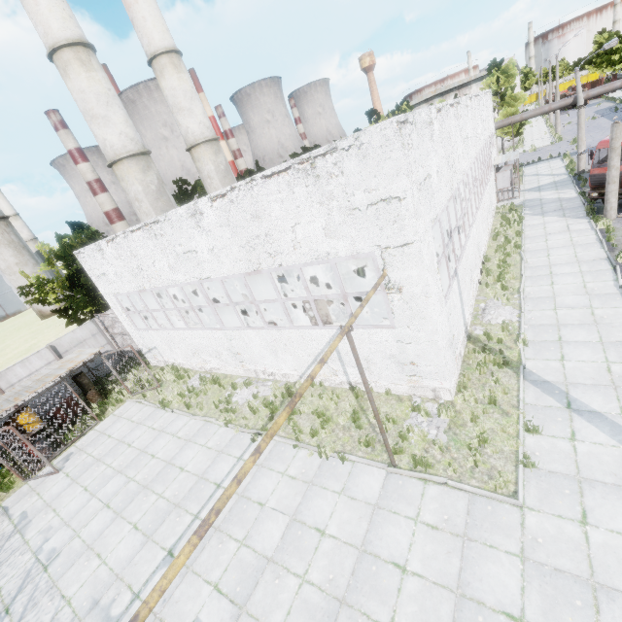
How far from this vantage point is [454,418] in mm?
9102

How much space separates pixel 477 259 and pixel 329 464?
1188cm

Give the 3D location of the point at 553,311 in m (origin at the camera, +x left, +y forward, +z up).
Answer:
(-9.07, 11.63, -0.02)

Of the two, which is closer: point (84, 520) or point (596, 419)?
point (596, 419)

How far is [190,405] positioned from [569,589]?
13385 millimetres

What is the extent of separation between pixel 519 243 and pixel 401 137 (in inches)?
570

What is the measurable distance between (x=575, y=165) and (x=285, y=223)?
29951 millimetres

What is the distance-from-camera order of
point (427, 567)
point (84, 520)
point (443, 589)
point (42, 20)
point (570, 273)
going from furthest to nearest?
point (42, 20) > point (570, 273) > point (84, 520) > point (427, 567) > point (443, 589)

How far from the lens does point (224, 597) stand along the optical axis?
23.3 feet

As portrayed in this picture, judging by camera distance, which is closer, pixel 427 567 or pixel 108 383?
pixel 427 567

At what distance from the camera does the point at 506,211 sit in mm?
22609

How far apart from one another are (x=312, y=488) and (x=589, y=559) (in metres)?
5.89

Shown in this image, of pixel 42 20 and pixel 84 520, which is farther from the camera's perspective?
pixel 42 20

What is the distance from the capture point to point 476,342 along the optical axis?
38.0 feet

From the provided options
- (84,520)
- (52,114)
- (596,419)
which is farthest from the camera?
(52,114)

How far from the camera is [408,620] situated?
18.8 feet

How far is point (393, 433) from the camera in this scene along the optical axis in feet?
30.7

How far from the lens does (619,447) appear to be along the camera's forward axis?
6992 millimetres

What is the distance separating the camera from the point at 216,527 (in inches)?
342

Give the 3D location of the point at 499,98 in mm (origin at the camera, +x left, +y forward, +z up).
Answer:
(-17857, 29531, 20164)

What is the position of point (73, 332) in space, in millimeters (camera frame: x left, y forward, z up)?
(15293, 20016, -1407)

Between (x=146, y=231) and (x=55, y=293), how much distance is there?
15815 millimetres

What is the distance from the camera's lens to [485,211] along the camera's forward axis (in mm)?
18500
